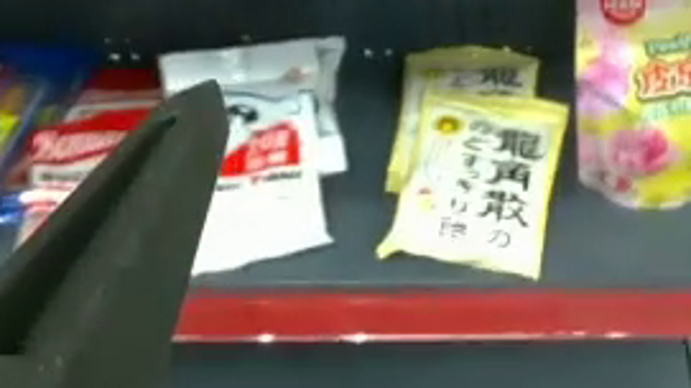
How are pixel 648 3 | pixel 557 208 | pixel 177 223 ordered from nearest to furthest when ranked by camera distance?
pixel 177 223 < pixel 648 3 < pixel 557 208

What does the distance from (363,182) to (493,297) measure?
16.4 cm

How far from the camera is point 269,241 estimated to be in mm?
709

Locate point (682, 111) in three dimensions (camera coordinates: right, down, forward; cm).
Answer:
(26.5, -6.4, 62.6)

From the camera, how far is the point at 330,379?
1097mm

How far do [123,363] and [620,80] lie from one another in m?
0.582

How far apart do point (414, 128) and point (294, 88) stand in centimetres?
11.5

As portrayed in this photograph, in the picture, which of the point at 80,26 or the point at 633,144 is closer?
the point at 633,144

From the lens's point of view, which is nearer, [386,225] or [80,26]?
[386,225]

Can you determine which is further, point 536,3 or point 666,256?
point 536,3

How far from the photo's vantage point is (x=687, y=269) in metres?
0.647

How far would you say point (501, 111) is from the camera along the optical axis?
76.5cm

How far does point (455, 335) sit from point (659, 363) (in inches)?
19.27

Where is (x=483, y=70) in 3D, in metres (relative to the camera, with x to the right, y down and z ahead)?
(0.137, -0.121, 0.811)

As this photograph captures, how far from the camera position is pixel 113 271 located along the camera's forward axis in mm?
94

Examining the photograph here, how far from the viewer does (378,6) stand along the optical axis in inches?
32.99

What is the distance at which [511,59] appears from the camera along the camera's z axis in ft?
2.704

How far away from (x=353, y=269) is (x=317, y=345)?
0.464m

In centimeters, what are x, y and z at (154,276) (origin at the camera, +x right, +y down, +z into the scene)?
(-2.2, 1.0, 10.4)

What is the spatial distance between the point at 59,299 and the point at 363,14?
0.782m

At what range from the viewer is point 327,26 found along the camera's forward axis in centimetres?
86.3

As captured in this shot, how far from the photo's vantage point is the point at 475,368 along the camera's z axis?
1075mm

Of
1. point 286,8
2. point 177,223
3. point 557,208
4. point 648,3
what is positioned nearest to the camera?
point 177,223
